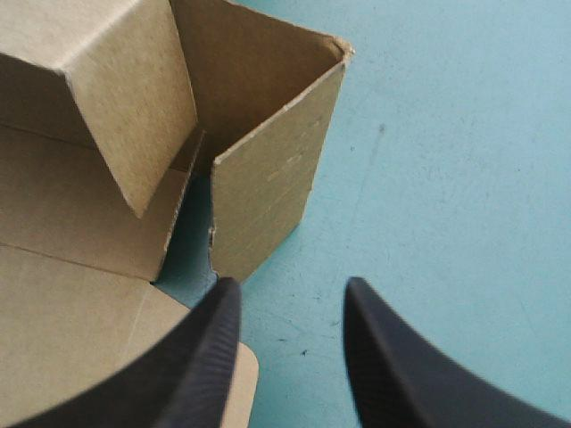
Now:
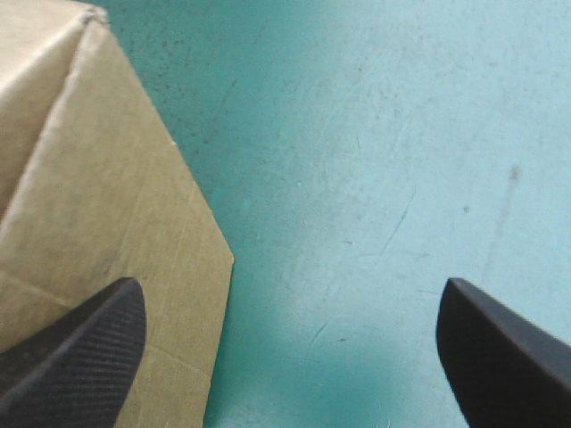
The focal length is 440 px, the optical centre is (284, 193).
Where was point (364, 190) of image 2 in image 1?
hidden
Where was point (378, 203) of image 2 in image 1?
hidden
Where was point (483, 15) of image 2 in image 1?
[366, 30]
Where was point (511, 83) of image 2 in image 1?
[382, 74]
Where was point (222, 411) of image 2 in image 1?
[189, 270]
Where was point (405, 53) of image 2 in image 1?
hidden
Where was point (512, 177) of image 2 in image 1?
[380, 131]
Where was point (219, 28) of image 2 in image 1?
hidden
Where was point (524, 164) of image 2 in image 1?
[387, 123]
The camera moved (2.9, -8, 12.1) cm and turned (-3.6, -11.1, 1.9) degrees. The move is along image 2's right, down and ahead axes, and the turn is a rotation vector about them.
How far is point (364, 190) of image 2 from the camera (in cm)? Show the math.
Same point in image 1: hidden, so can't triangulate
Estimated depth ~ 28.1 cm
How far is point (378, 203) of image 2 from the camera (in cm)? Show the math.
Same point in image 1: hidden, so can't triangulate
Estimated depth ~ 27.7 cm
